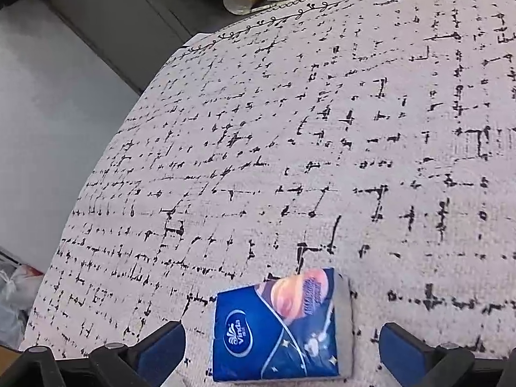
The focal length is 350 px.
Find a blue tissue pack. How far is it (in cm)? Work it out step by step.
Location: (285, 327)
Edge pixels: (280, 278), (283, 379)
Size in pixels = √((283 − 280)² + (379 − 278)²) = 101 px
Real size ≈ 4.9 cm
Distance from the camera = focal length × real size ÷ size in pixels = 350 × 4.9 ÷ 101 = 17.0 cm
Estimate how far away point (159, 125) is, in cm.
41.2
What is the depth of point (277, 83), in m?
0.315
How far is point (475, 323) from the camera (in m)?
0.126
